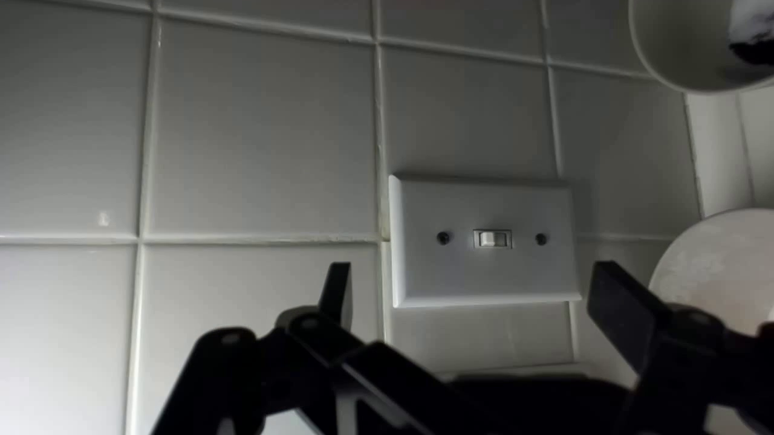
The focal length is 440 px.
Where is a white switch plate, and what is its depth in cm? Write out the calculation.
Location: (452, 273)
Endpoints: (482, 182), (486, 304)
Apparent size = sqrt((486 - 482)^2 + (304 - 182)^2) = 122 px
Physical size: about 6.7 cm
Distance = focal length * physical size / apparent size = 440 * 6.7 / 122 = 24.2 cm
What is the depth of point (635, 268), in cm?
27.7
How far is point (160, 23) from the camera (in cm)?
21.5
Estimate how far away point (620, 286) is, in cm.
13.9
